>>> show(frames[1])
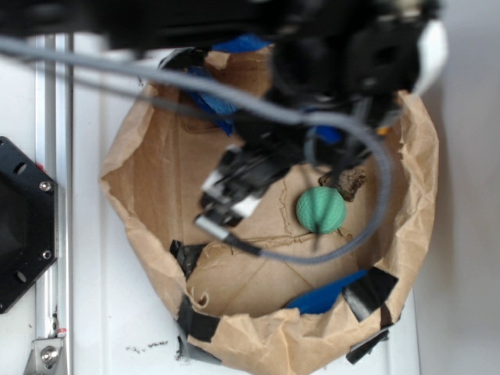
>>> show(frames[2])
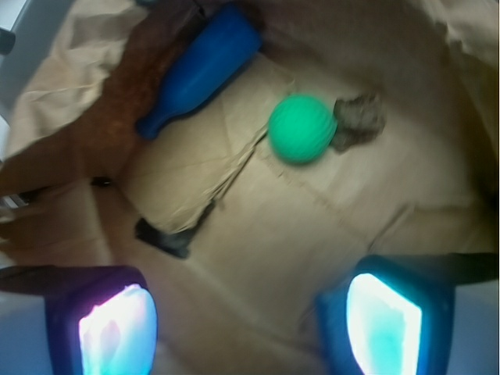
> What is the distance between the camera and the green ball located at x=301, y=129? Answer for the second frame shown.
about 14.2 centimeters
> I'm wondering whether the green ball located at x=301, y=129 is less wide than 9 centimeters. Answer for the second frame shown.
yes
